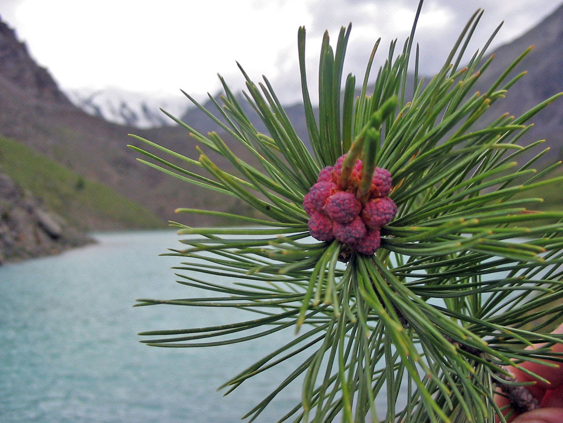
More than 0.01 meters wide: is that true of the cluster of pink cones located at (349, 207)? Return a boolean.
True
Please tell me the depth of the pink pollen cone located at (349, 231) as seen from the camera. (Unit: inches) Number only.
5.6
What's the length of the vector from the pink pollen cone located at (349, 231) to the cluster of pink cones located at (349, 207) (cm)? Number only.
0.6
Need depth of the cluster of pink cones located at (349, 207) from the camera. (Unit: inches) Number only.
5.5
